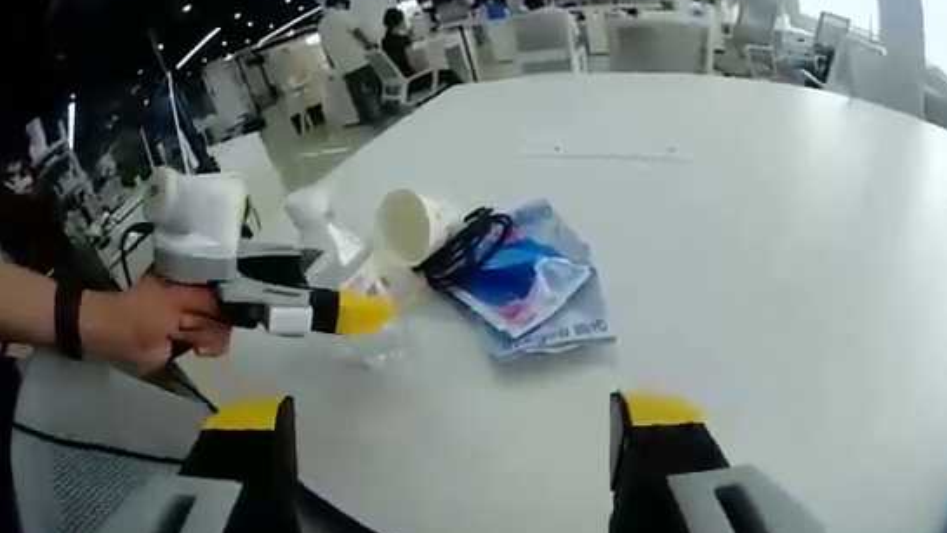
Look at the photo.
**Could you tell me the width of the white paper cup, in cm?**
Approximately 7 cm.

**Work out how far the white paper cup is from the camera's viewpoint. I need it in cm.**
Approximately 35 cm.

